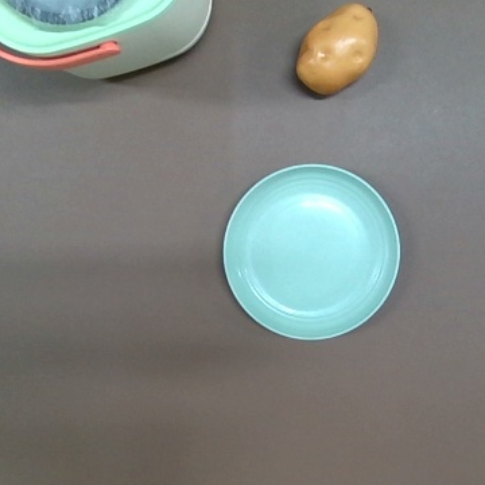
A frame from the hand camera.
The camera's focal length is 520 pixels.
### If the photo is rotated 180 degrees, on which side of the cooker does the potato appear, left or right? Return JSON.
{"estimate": "left"}

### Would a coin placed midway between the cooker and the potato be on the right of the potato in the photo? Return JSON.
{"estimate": "no"}

